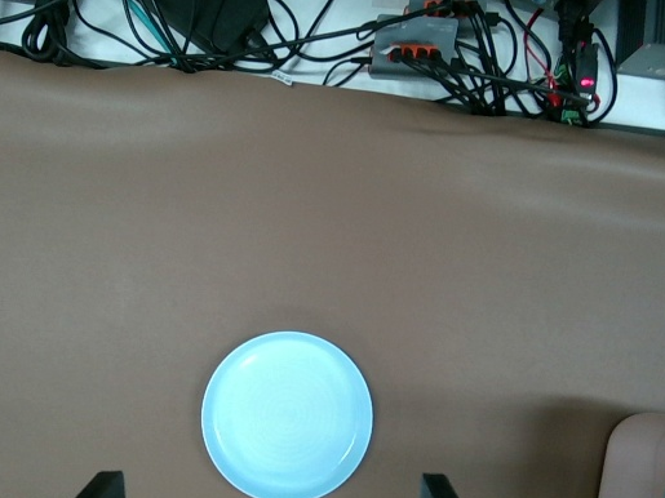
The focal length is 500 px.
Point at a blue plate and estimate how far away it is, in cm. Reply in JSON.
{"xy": [287, 404], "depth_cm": 55.8}
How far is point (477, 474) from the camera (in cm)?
56.5
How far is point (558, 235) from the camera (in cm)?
59.4
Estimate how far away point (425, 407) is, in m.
0.569
